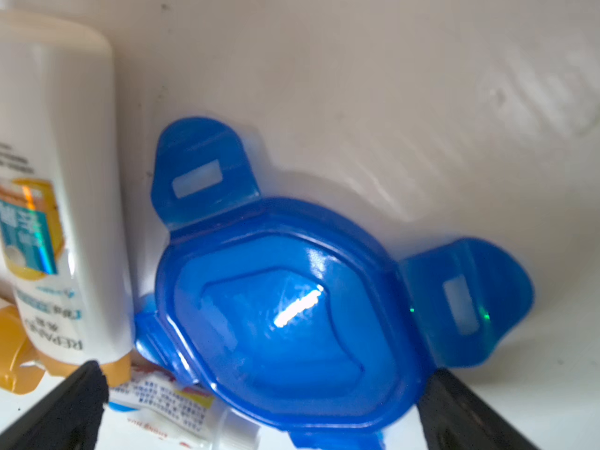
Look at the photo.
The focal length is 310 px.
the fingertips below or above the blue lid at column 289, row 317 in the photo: below
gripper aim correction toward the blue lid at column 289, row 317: right: 0.3in / up: 0.7in
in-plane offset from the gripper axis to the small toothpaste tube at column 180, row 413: left: 1.3in / down: 1.7in
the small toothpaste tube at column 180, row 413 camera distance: 5.1in
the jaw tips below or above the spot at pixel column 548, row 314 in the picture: below
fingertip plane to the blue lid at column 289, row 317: 0.2in
